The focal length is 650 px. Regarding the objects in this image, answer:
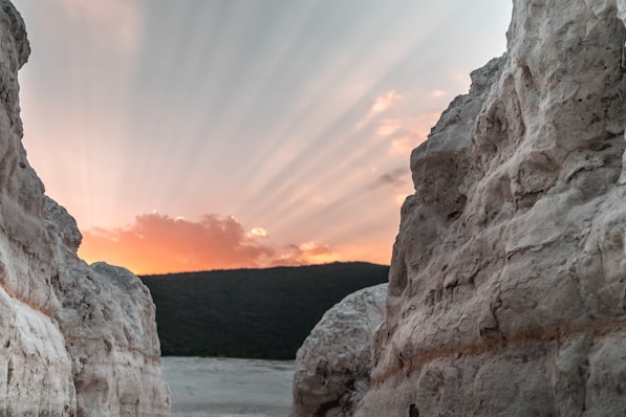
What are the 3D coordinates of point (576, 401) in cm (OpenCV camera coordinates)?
(135, 100, 345)

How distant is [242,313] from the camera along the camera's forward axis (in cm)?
3912

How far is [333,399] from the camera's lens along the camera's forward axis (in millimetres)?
9950

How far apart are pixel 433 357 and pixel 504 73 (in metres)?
2.31

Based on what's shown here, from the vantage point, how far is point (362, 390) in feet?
31.9

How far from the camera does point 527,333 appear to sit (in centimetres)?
398

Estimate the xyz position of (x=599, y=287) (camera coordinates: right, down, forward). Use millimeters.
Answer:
(1448, 404, 3426)

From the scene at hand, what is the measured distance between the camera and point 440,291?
5556mm

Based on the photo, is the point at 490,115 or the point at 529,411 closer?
the point at 529,411

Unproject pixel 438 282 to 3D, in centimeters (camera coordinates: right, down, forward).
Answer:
(107, 64, 568)

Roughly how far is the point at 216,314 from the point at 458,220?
34.0 meters

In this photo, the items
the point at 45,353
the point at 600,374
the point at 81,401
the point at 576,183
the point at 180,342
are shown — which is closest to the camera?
the point at 600,374

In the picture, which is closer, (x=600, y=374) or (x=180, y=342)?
(x=600, y=374)

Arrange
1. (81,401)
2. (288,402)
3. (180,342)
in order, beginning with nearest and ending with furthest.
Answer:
1. (81,401)
2. (288,402)
3. (180,342)

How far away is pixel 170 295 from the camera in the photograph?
39.0 metres

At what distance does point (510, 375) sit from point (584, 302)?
2.51 feet

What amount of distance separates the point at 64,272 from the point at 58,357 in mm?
1671

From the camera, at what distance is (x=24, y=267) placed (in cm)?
498

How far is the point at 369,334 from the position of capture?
33.7ft

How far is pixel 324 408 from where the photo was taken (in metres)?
10.0

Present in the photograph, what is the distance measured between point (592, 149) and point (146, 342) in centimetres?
645

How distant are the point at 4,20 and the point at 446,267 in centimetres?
428

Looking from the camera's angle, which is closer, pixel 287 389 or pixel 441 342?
pixel 441 342
